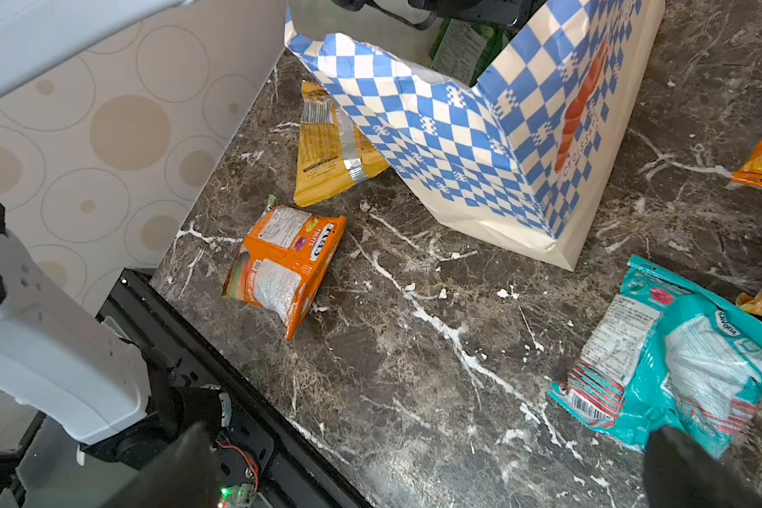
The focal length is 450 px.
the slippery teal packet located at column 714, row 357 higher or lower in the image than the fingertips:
higher
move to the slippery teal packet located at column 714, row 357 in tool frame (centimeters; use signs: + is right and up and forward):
19.8, -14.5, 17.5
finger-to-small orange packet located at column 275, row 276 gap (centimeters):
45.0
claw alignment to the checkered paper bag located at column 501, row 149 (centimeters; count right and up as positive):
3.7, 0.2
